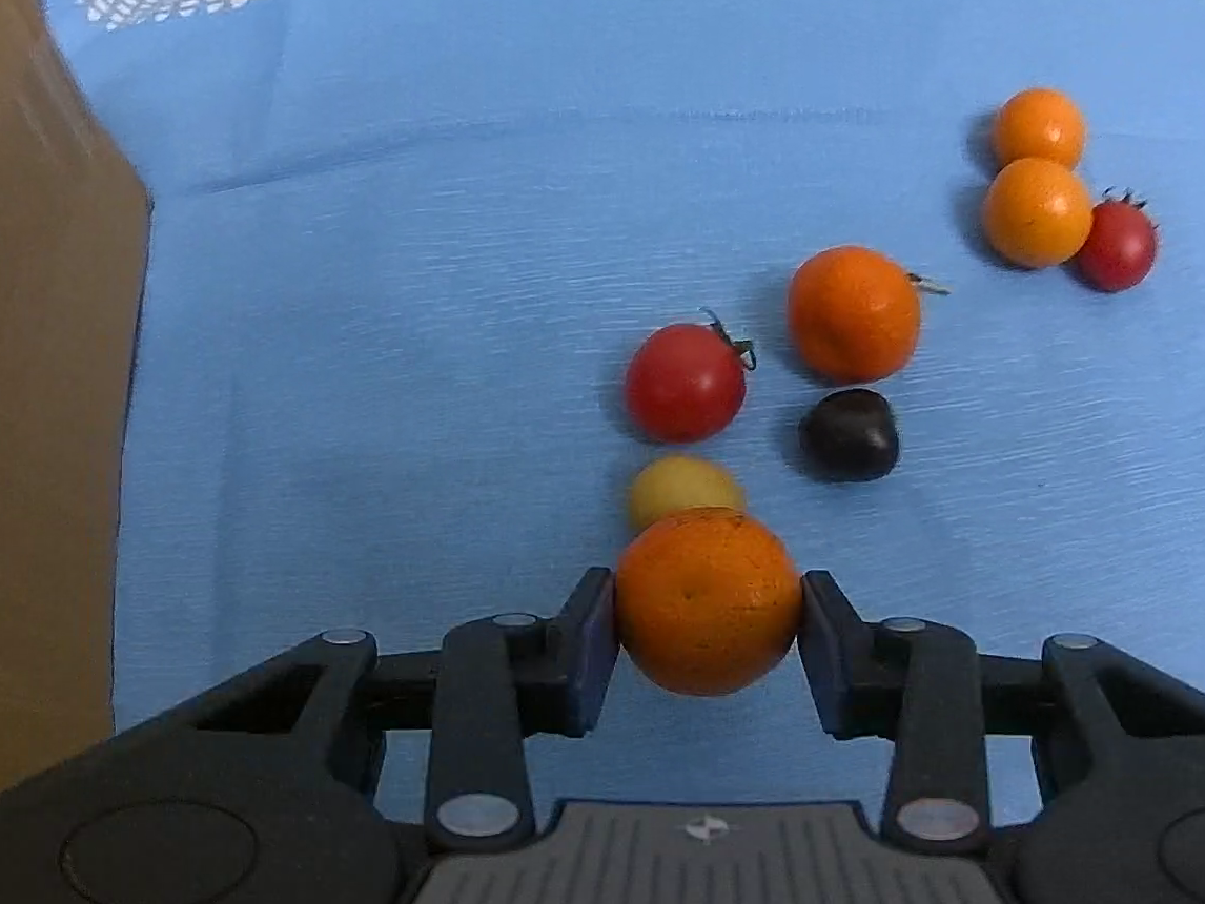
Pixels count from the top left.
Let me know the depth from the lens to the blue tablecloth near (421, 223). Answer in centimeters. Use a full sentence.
The blue tablecloth near (421, 223) appears at a camera distance of 23.3 centimeters.
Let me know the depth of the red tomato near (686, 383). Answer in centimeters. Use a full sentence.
The red tomato near (686, 383) appears at a camera distance of 19.3 centimeters.
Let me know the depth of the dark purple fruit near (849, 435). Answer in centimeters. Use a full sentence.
The dark purple fruit near (849, 435) appears at a camera distance of 20.0 centimeters.
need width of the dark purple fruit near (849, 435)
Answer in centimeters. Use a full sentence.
A gripper closing on the dark purple fruit near (849, 435) needs an opening of about 2.6 centimeters.
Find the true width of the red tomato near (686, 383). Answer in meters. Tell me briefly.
In reality, the red tomato near (686, 383) is 0.030 meters wide.
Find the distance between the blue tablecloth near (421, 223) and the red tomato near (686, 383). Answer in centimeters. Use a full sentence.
The direct distance between the blue tablecloth near (421, 223) and the red tomato near (686, 383) works out to 10.8 centimeters.
